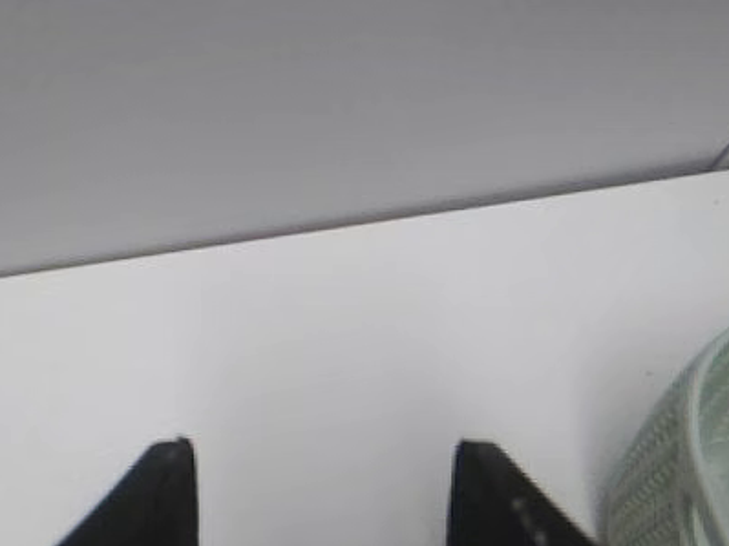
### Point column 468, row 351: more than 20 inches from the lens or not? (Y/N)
N

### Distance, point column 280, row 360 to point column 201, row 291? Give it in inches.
1.4 inches

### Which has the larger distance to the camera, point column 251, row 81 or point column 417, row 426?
Point column 417, row 426

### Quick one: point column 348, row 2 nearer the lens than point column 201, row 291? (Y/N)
Y

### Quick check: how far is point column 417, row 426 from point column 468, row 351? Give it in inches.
1.3 inches

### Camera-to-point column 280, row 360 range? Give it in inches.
11.3 inches

